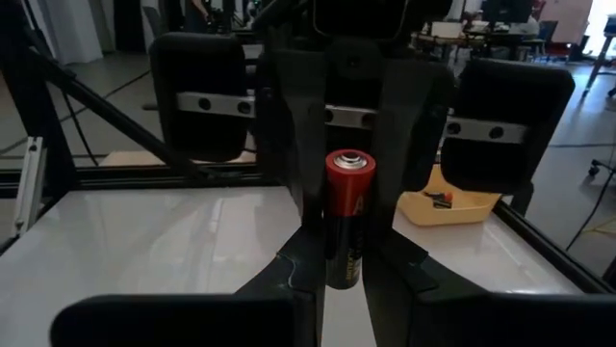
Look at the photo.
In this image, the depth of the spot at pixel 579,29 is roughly 4.222 metres.
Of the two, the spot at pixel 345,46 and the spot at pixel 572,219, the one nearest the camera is the spot at pixel 345,46.
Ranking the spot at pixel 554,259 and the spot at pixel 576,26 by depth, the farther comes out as the spot at pixel 576,26.
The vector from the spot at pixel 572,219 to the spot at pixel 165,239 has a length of 2.408 metres.
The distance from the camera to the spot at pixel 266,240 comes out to 0.454 metres.
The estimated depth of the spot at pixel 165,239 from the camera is 0.446 metres.
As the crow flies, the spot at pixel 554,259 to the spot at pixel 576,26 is 5.437 metres.
